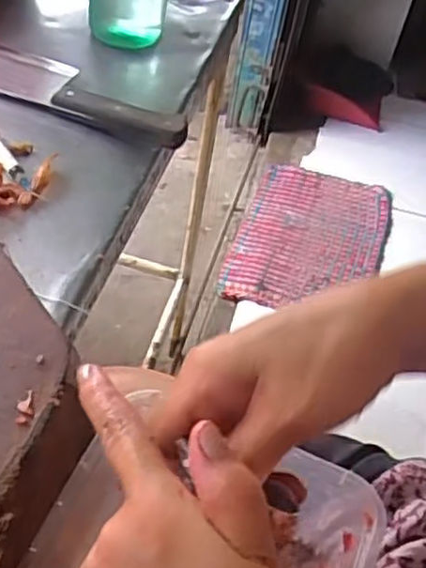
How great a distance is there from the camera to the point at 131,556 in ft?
0.816

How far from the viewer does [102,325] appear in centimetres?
143.9

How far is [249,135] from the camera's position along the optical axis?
200.5 centimetres

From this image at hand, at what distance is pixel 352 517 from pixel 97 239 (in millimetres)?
296

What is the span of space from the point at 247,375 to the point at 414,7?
1.874 m

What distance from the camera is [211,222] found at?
1.758 meters

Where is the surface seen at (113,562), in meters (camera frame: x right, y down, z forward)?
(-0.038, 0.104, 0.254)

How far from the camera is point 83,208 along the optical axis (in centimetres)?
60.7

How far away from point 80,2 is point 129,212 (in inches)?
18.47

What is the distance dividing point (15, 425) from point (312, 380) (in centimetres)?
15.2

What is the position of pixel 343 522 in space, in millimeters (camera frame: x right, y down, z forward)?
(76, 142, 425)

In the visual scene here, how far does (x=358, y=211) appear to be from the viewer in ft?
5.602

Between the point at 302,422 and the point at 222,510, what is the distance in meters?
0.055

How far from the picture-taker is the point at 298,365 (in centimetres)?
28.6

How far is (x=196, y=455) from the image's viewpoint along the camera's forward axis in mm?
256

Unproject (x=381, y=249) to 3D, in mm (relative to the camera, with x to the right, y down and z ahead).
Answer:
(372, -77, 1650)

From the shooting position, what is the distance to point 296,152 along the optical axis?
1.929 meters

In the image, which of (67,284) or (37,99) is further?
(37,99)

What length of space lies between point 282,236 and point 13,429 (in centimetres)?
130.7
